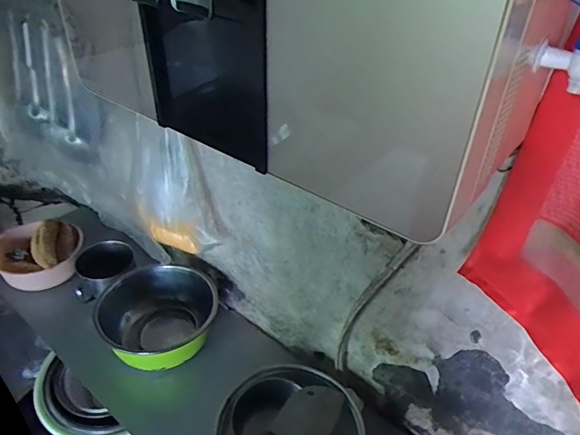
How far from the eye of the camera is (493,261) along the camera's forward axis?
54.6cm

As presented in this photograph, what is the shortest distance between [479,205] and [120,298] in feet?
2.712

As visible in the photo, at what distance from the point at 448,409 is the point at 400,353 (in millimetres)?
120

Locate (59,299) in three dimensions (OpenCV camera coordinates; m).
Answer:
(-0.583, 0.208, 1.107)

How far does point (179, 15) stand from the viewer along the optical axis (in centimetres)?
43.5

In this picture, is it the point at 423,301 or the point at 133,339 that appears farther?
the point at 133,339

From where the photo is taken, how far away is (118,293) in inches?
40.82

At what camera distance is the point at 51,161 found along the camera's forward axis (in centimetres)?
130.3

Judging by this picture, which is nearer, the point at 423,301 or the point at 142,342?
the point at 423,301

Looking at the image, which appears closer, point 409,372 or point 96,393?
point 409,372

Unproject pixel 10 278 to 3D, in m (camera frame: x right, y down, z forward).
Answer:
(-0.686, 0.150, 1.075)

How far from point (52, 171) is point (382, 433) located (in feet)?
3.626

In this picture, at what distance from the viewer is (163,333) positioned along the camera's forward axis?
1033 millimetres

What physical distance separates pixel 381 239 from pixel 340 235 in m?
0.073

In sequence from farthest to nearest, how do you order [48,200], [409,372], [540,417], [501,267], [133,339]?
1. [48,200]
2. [133,339]
3. [409,372]
4. [540,417]
5. [501,267]

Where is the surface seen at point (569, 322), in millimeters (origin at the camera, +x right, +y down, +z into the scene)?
(291, 110, 457)

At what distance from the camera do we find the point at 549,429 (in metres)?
0.634

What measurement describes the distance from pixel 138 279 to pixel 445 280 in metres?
0.721

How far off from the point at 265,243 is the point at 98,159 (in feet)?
1.914

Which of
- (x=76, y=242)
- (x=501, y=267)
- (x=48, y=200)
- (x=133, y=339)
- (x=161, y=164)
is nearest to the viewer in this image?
(x=501, y=267)

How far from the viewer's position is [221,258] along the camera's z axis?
3.390 ft

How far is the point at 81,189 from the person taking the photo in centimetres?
126.0

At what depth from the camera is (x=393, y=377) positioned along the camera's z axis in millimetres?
812
